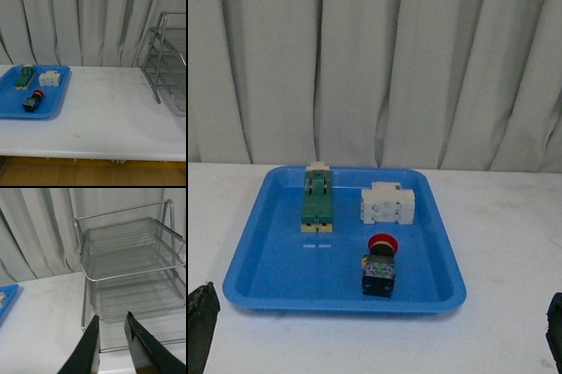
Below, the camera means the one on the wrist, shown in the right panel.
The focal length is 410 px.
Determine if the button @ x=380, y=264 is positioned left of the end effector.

no

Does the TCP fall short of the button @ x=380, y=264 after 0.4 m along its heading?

no

